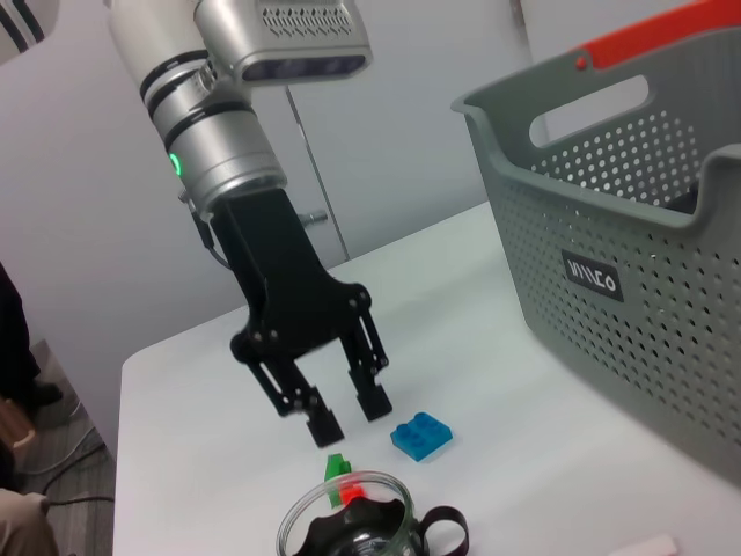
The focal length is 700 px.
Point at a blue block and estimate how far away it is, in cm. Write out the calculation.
Pixel: (423, 434)
Edge pixels: (401, 449), (440, 422)
Span in pixels = √((440 − 401)² + (449 − 422)²) = 47 px
Actual span ≈ 3.4 cm
Distance from the camera = focal length × actual span / span in pixels = 700 × 3.4 / 47 = 50.6 cm
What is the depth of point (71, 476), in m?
2.043
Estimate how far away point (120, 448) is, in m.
0.639
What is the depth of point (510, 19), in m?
0.863
